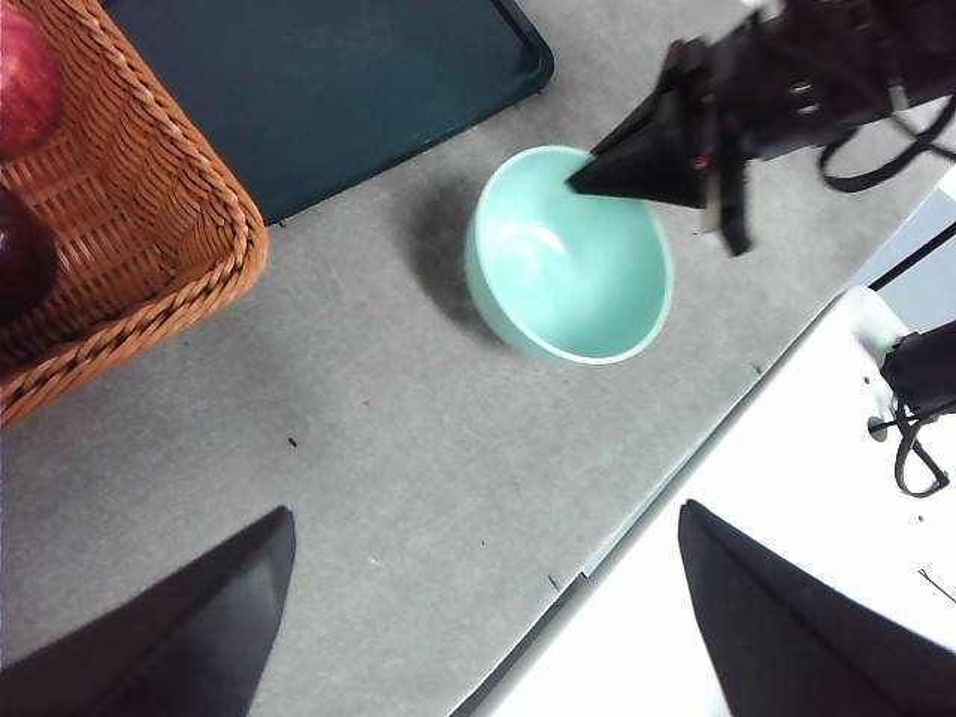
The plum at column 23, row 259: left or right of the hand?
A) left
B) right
A
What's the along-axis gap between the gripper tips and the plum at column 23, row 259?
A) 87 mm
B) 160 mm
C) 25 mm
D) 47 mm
B
